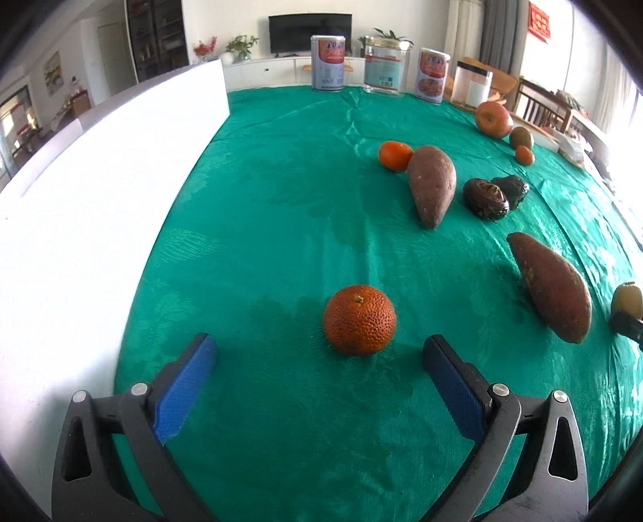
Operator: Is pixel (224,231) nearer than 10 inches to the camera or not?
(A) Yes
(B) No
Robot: A
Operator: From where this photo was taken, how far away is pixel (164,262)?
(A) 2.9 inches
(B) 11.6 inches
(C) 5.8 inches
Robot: C
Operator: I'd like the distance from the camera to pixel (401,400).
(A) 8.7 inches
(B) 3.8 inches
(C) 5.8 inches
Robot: B
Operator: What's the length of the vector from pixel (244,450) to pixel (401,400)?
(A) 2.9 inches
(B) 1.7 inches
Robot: A
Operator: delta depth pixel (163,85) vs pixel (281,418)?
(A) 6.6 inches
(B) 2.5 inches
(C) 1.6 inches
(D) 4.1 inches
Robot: C
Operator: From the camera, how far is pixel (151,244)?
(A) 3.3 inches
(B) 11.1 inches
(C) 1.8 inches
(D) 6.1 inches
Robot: D
